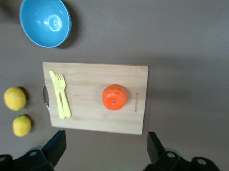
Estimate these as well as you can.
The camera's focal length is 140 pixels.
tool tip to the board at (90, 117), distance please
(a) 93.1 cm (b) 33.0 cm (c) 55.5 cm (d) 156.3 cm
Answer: b
